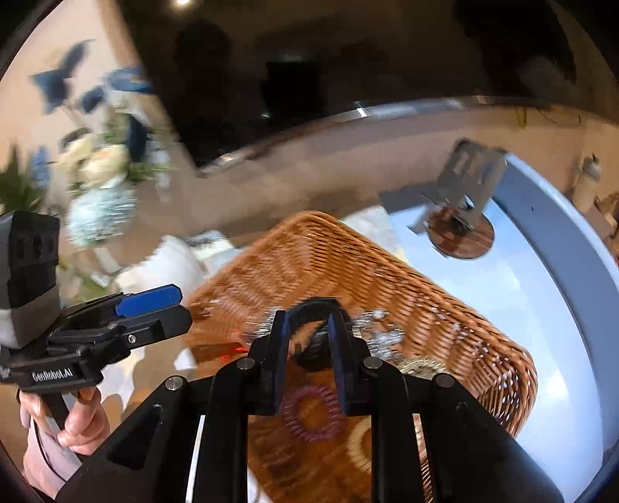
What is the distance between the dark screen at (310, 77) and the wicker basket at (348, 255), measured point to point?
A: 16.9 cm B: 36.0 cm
A: 16.9 cm

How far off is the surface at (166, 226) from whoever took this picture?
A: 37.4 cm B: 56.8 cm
A: 37.4 cm

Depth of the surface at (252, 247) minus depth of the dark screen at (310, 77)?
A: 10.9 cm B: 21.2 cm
A: 10.9 cm

